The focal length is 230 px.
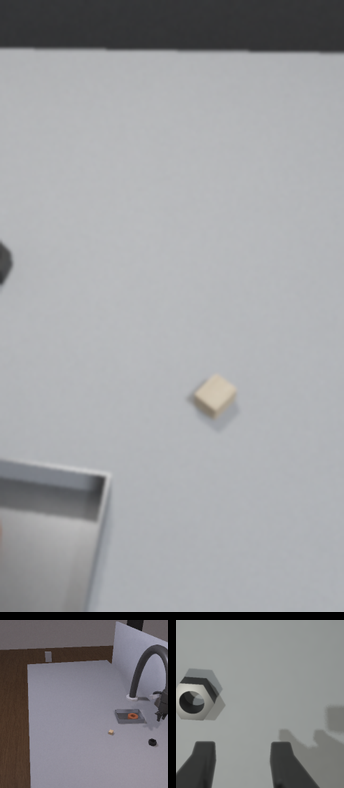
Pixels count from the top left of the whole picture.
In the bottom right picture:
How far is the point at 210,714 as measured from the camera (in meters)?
0.254

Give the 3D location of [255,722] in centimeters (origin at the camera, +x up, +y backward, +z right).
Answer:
(-2.1, -26.1, -0.5)

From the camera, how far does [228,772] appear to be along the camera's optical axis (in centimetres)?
28.9

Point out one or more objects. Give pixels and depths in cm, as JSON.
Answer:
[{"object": "nut", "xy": [188, 708], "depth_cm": 23.7}]

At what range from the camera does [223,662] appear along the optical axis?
0.230 metres

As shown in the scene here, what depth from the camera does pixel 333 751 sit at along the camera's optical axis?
11.14 inches

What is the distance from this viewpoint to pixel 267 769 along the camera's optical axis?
0.290 m

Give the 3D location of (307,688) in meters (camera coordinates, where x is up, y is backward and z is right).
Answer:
(0.016, -0.247, 0.050)

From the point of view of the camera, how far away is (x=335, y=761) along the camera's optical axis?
11.38 inches

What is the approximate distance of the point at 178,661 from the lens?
0.745 ft

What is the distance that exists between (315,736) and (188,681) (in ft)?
0.508

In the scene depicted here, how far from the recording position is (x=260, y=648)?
8.91 inches
